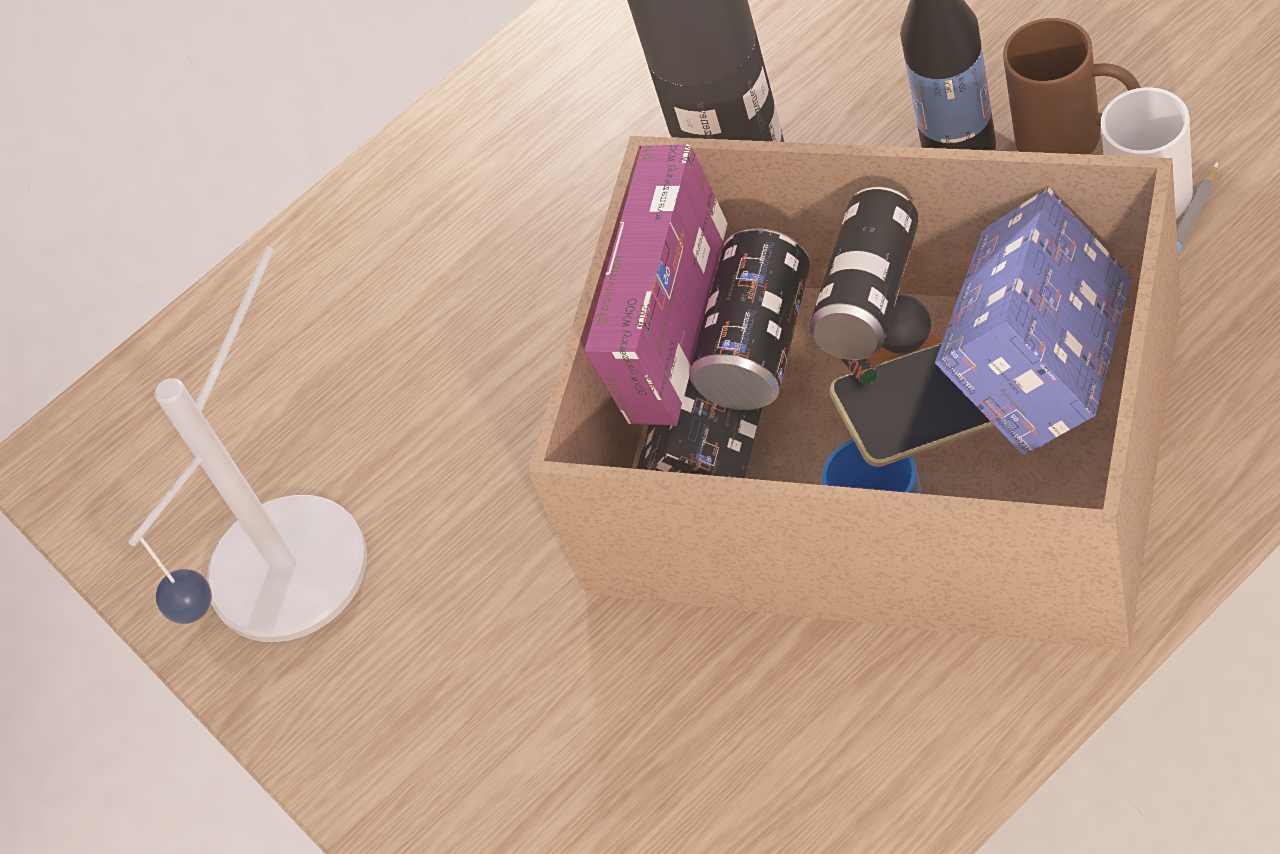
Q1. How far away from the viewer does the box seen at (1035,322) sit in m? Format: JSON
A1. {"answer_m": 1.60}

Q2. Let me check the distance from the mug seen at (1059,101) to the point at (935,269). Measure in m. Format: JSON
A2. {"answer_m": 0.16}

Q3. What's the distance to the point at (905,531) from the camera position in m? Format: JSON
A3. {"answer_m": 1.58}

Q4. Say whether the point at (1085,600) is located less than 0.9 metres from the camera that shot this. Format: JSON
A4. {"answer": false}

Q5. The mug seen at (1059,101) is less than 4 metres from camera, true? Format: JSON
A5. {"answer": true}

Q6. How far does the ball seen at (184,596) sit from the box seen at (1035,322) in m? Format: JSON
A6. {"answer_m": 0.63}

